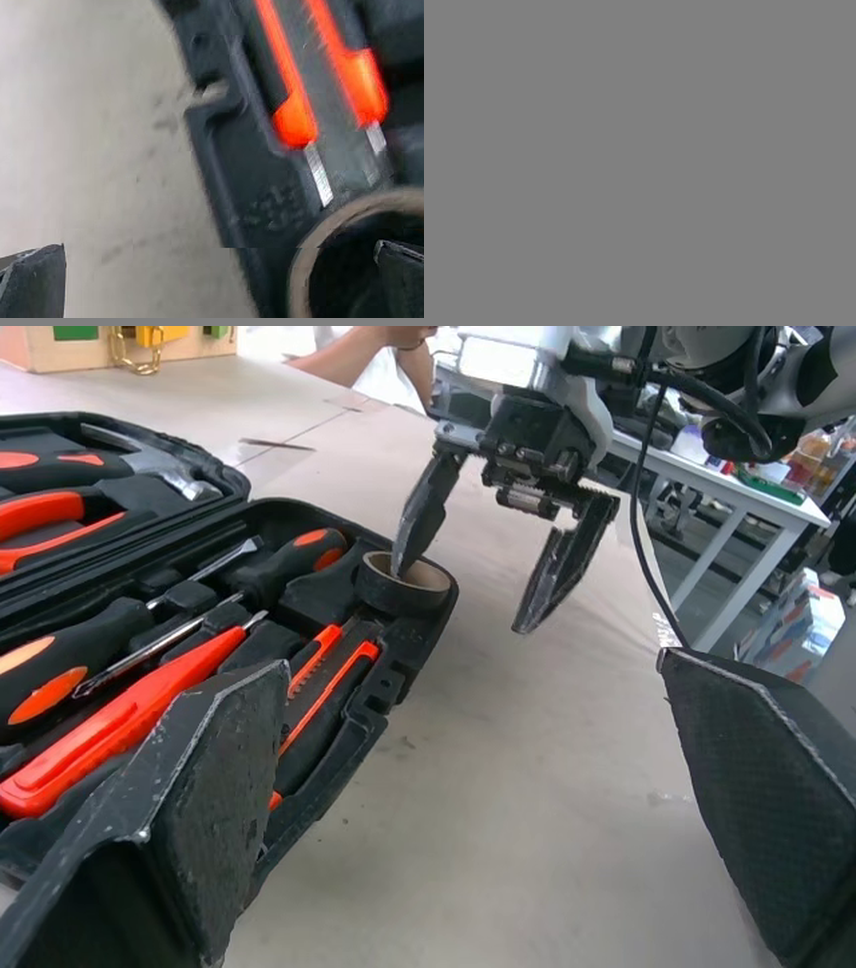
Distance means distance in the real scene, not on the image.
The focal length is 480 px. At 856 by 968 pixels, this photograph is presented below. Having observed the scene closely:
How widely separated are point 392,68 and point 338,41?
0.053 ft

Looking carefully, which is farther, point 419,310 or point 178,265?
point 178,265

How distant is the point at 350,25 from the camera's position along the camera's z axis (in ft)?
0.453

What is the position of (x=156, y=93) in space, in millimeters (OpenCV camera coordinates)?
(-19, -22, 166)

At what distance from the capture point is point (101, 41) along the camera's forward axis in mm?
175

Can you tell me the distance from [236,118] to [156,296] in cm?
5.9

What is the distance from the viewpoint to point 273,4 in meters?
0.144

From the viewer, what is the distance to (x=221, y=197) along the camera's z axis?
0.125 metres

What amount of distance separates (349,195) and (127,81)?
8.6 cm

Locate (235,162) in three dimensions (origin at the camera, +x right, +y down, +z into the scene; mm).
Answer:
(6, 1, 129)

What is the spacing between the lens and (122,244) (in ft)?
0.494

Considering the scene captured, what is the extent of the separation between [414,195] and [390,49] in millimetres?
42

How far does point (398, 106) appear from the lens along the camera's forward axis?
138 millimetres

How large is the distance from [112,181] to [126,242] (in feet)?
0.071

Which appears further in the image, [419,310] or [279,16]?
[279,16]

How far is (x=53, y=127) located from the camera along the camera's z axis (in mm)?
167

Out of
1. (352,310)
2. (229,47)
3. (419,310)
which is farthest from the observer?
(229,47)

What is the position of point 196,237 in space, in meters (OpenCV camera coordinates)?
(-0.005, 0.025, 0.149)

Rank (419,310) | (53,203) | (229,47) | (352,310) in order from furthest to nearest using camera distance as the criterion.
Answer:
1. (53,203)
2. (229,47)
3. (352,310)
4. (419,310)

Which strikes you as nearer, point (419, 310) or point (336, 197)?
point (419, 310)

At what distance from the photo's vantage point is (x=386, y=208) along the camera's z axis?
11.8cm

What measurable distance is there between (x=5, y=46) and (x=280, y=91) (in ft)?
0.361

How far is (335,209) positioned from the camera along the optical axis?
0.394 feet
